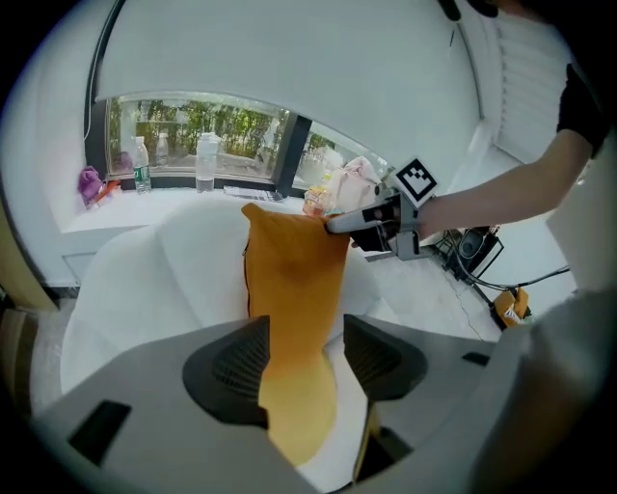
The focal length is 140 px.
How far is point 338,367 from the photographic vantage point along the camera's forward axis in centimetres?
33.6

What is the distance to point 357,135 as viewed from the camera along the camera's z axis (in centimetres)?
60.9

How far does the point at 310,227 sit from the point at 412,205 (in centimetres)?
15.3

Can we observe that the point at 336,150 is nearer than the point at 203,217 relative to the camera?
No

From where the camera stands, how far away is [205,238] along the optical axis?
0.30 meters

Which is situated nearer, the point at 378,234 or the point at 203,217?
the point at 378,234

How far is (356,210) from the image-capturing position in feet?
0.70

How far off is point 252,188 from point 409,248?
70.2 cm

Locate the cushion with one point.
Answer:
(294, 280)

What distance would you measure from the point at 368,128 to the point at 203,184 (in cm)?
83.4

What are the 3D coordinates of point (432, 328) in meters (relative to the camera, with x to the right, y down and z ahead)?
(1.152, 0.765, 1.001)

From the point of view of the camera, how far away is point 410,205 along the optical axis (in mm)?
178

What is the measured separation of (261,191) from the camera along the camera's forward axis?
0.63 meters

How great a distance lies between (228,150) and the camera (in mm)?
651

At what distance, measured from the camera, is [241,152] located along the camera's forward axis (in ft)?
2.25

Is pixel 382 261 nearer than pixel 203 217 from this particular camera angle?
No

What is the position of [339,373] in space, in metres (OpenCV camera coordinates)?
(0.087, 0.353, 0.321)

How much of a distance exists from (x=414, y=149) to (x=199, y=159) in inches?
51.44
